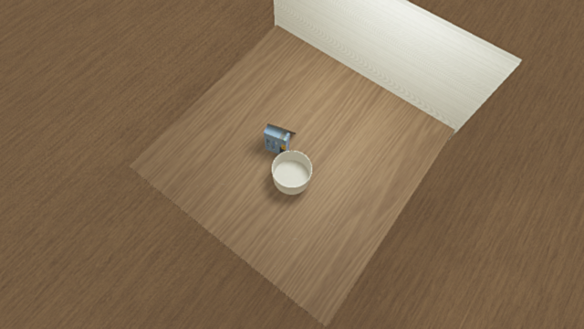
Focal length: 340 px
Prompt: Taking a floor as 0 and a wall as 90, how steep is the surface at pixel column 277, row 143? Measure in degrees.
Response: 89

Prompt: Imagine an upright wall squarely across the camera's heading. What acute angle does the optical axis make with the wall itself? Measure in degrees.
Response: 24

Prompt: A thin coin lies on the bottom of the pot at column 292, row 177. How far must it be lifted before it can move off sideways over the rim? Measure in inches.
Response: 3

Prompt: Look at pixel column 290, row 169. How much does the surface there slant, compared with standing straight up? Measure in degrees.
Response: 90

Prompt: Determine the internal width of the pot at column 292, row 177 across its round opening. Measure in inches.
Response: 5

